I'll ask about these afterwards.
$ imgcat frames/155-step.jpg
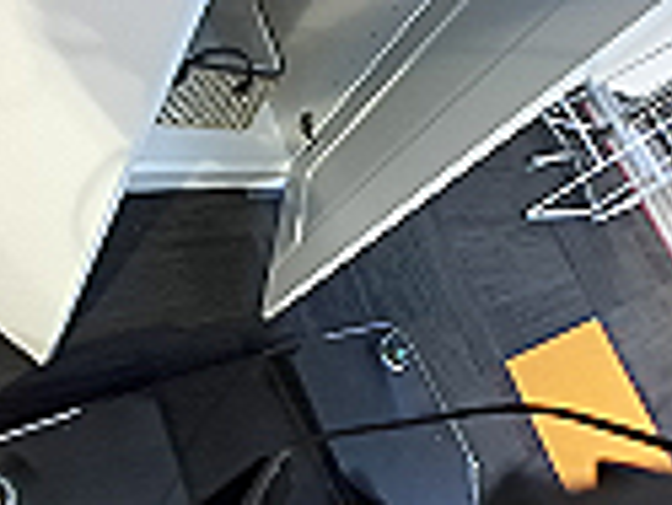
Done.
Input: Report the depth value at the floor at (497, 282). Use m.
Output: 1.52
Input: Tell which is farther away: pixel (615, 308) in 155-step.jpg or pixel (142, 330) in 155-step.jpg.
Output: pixel (615, 308) in 155-step.jpg
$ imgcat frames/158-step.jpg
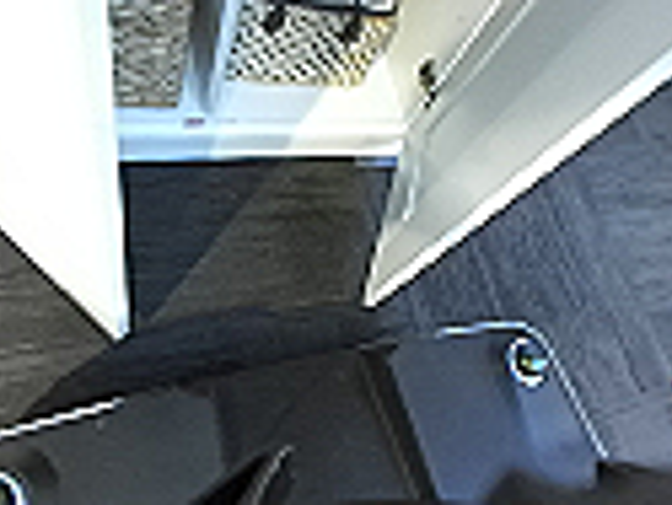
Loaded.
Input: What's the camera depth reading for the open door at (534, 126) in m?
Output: 0.47
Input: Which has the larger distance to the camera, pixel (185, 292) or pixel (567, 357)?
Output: pixel (567, 357)
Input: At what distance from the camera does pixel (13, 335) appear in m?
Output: 0.65
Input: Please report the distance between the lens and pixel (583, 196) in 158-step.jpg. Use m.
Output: 1.21
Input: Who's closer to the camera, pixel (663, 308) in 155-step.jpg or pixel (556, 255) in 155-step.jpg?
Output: pixel (556, 255) in 155-step.jpg
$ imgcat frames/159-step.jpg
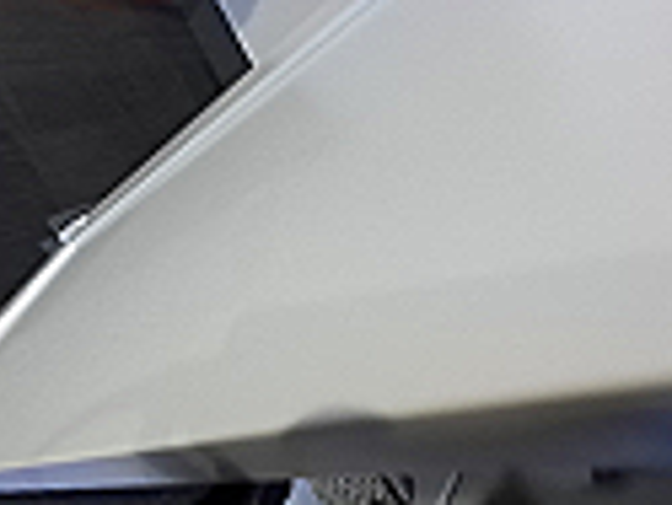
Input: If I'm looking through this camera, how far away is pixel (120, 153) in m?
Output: 0.87
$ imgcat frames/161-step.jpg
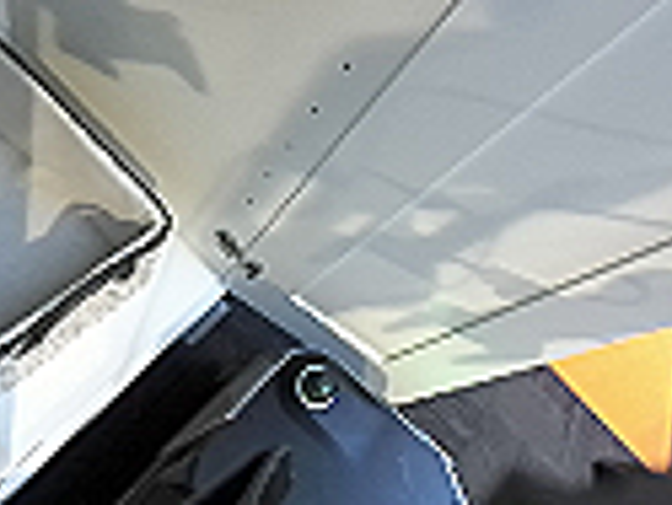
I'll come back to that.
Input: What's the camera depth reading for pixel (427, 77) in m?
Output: 0.40
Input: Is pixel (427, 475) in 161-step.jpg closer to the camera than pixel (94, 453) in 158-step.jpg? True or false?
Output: false
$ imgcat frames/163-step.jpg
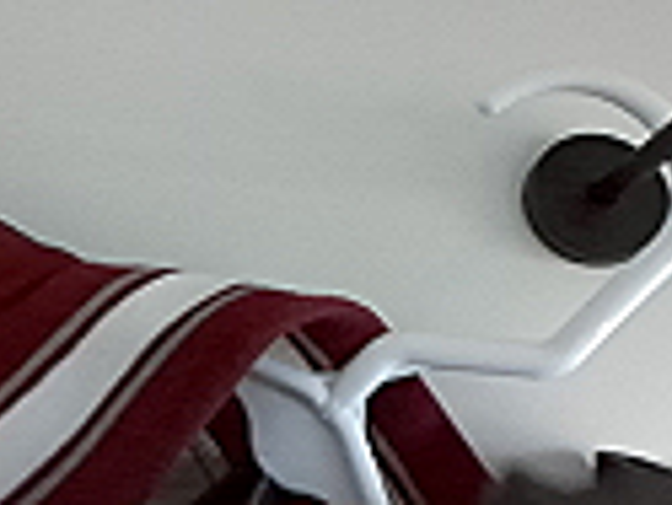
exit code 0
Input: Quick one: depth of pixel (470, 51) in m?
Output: 0.24
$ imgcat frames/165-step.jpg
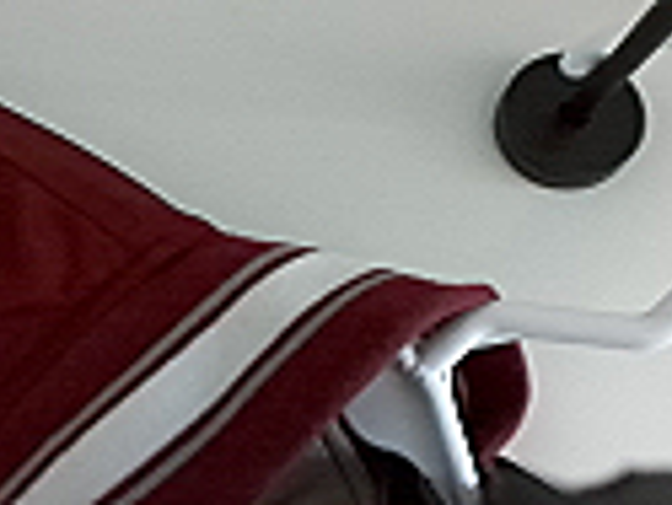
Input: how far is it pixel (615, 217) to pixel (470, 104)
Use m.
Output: 0.08
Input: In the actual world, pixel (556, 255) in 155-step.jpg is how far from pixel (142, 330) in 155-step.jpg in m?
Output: 1.52
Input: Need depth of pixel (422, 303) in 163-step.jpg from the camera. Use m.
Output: 0.20
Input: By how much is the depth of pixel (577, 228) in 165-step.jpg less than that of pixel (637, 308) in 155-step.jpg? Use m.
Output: 1.75
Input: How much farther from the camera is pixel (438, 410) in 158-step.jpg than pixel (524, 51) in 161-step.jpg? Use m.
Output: 0.17
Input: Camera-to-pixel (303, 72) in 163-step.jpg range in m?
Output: 0.23
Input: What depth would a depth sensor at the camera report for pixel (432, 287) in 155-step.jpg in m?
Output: 1.35
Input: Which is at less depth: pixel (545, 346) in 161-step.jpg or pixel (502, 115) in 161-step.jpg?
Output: pixel (502, 115) in 161-step.jpg
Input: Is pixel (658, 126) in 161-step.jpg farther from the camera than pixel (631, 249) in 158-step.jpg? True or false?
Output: false
